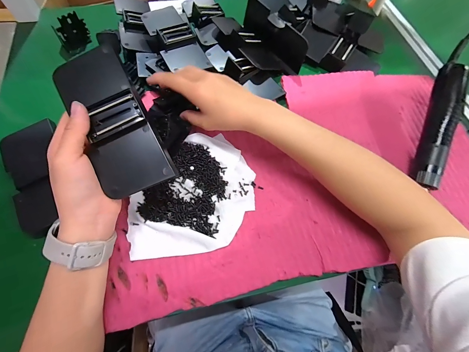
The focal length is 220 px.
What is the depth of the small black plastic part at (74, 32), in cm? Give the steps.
Endpoints: (63, 15), (82, 51)
Actual size ≈ 7.8 cm
Apparent size = sqrt((82 - 63)^2 + (51 - 15)^2) = 41 px
Depth = focal length * actual size / apparent size = 220 * 7.8 / 41 = 41.9 cm
